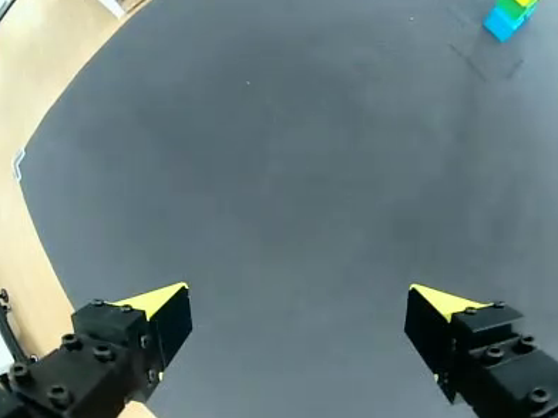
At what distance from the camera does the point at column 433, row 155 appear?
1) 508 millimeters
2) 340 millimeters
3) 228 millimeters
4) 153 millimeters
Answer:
3) 228 millimeters
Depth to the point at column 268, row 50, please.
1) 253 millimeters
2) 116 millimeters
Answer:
1) 253 millimeters
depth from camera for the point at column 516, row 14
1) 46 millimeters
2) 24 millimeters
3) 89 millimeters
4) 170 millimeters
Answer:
4) 170 millimeters
